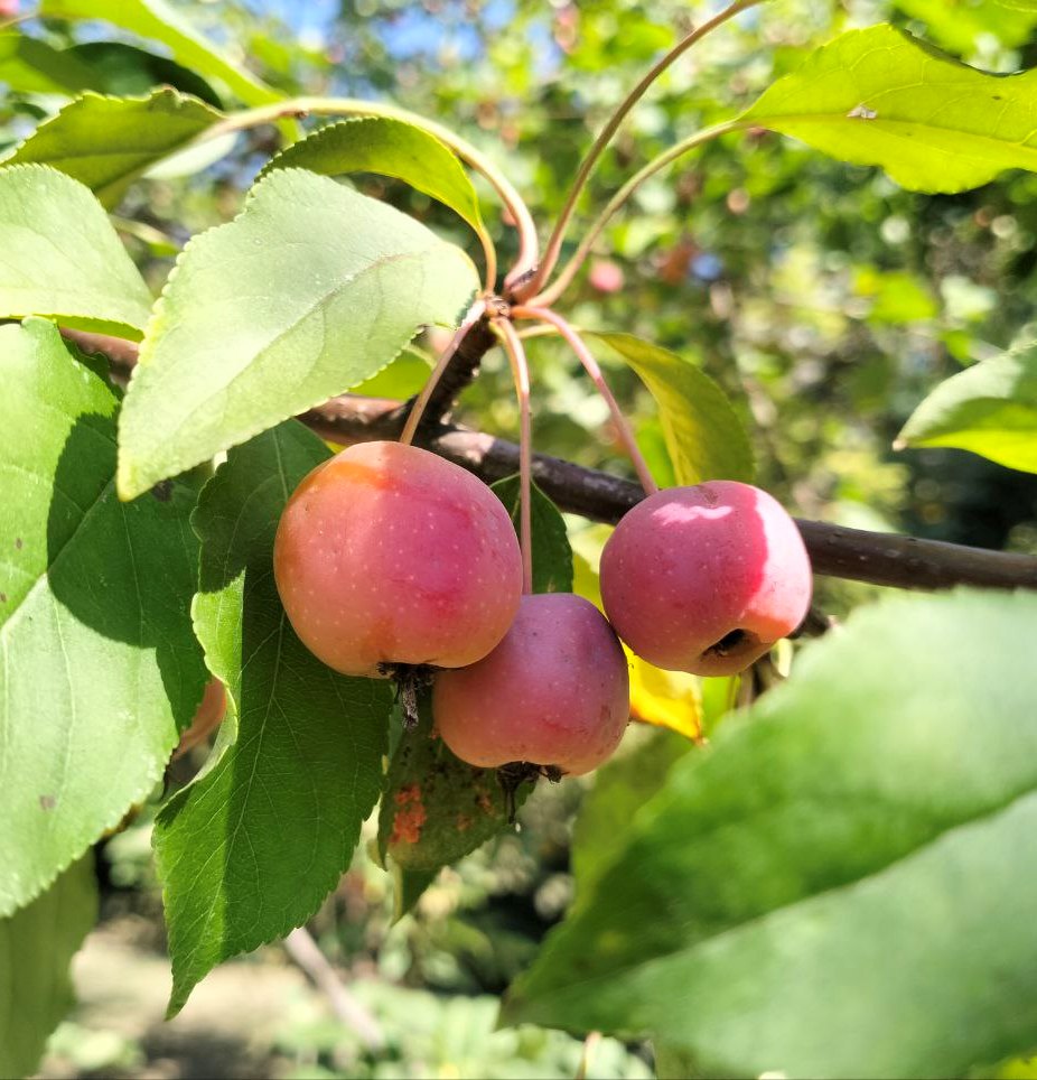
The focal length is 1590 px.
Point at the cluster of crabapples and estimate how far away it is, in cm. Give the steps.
Pixel: (503, 644)
Opposite edges: (274, 573), (799, 622)
Size in pixels = sqrt((799 - 274)^2 + (622 - 573)^2) = 527 px
Actual size ≈ 6.5 cm
Distance = focal length * actual size / size in pixels = 1590 * 6.5 / 527 = 19.6 cm
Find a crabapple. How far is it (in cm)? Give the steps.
Pixel: (396, 561)
Opposite edges: (278, 528), (520, 597)
Size in pixels = sqrt((520 - 278)^2 + (597 - 528)^2) = 252 px
Actual size ≈ 3.0 cm
Distance = focal length * actual size / size in pixels = 1590 * 3.0 / 252 = 18.9 cm
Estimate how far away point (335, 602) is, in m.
0.185
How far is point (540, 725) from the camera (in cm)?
19.6
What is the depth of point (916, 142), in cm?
24.1
